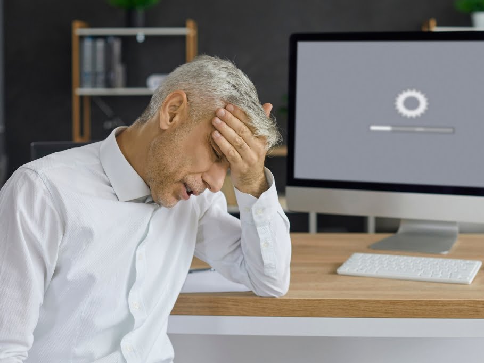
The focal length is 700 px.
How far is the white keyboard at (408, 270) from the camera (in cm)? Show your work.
Endpoints: (342, 263), (477, 273)
Real size ≈ 26.6 cm
Apparent size = √((477 − 342)² + (273 − 263)²) = 135 px
Distance from the camera = focal length × real size / apparent size = 700 × 26.6 / 135 = 137.9 cm
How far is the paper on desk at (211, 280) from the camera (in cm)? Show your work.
Endpoints: (180, 290), (249, 289)
Real size ≈ 13.1 cm
Apparent size = √((249 − 180)² + (290 − 289)²) = 69 px
Distance from the camera = focal length × real size / apparent size = 700 × 13.1 / 69 = 132.9 cm
